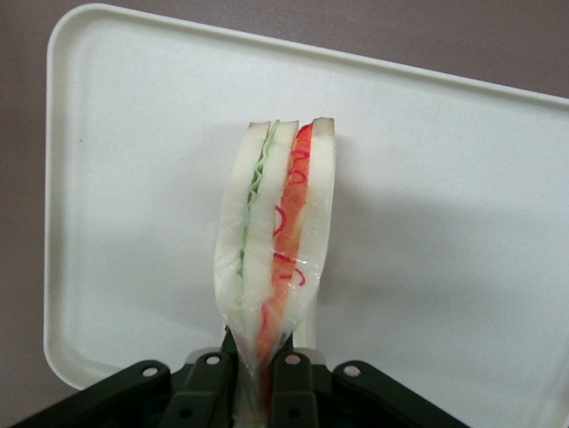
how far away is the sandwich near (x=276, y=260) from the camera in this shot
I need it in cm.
Approximately 14.4 cm
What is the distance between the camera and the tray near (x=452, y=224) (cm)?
Approximately 22.5 cm
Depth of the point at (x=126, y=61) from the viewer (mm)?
Approximately 220 mm
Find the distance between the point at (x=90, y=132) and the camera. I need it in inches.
Approximately 9.2 in
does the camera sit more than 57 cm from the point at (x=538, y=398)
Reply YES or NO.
NO
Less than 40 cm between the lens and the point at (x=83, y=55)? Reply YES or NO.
YES
